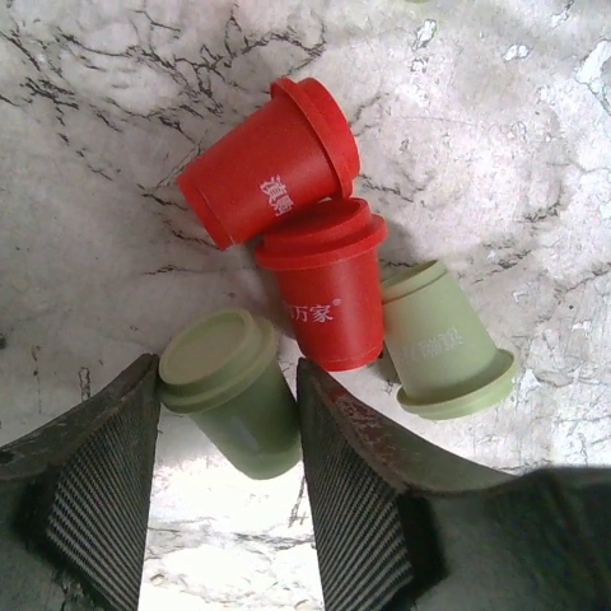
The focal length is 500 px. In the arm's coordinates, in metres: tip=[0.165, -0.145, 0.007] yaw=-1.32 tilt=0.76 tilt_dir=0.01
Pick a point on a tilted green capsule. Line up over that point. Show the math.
Tilted green capsule: pixel (236, 396)
Where the gripper would land: (214, 367)
Error right in the image ≈ 0.001 m
Error up in the image ≈ -0.001 m
Image right, in the arm's axes = (cos(yaw), sin(yaw)) = (cos(-1.32), sin(-1.32)) = (0.248, -0.969)
Image up, in the arm's axes = (-sin(yaw), cos(yaw)) = (0.969, 0.248)
Move = error right · image right + error up · image up = 0.001 · (0.248, -0.969) + (-0.001) · (0.969, 0.248) = (-0.001, -0.001) m
Target = tip + move = (0.165, -0.145) + (-0.001, -0.001) = (0.164, -0.146) m
Distance to move = √((-0.001)² + (-0.001)²) = 0.001 m
Lined up already (within 0.02 m)? 0.001 < 0.02, so yes
